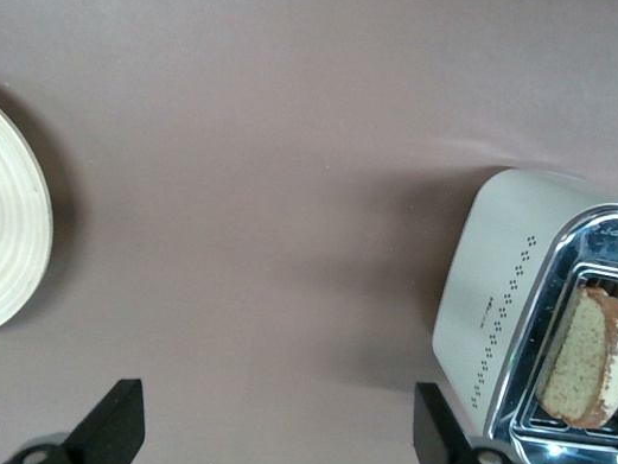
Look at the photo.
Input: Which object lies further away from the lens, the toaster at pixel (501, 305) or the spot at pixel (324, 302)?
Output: spot at pixel (324, 302)
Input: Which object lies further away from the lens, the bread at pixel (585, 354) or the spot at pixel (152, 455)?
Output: spot at pixel (152, 455)
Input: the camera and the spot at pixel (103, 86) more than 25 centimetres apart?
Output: yes
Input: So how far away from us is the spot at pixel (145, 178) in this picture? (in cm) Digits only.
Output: 48.4
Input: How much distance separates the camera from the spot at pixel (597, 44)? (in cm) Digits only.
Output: 46.4
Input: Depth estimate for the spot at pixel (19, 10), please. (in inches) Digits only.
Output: 16.9
